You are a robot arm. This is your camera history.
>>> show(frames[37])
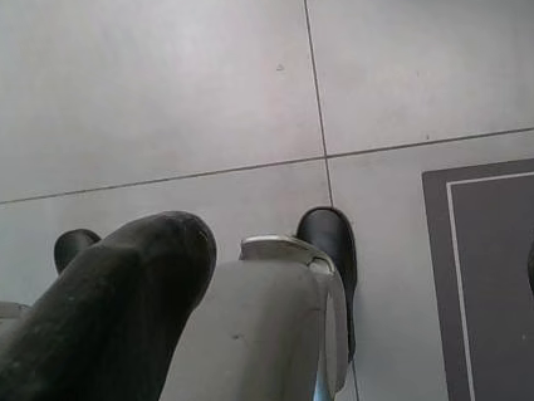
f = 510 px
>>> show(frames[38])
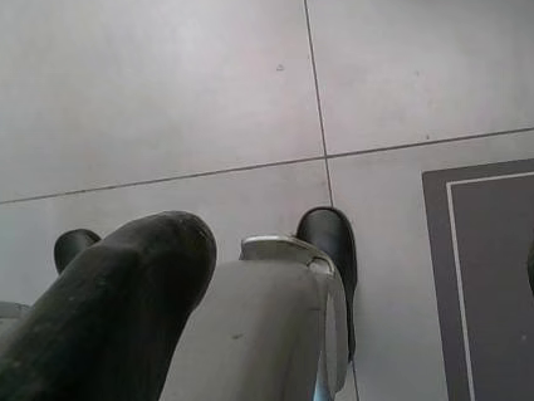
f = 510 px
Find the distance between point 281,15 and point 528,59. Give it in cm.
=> 28.9 centimeters
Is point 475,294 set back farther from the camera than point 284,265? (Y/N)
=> Y
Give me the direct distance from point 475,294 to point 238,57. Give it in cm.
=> 39.7 centimeters
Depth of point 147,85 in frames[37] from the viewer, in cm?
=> 63.4 centimeters
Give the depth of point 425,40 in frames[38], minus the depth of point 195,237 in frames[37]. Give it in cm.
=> 47.4 centimeters
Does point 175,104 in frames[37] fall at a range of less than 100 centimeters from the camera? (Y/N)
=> Y
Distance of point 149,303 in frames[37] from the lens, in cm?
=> 7.8 centimeters
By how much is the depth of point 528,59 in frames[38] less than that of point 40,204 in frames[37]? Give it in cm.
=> 11.1 centimeters
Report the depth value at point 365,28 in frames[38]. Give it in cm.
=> 58.3 centimeters
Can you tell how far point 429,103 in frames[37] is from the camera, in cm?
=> 57.8 centimeters
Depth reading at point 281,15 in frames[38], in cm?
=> 59.9 centimeters
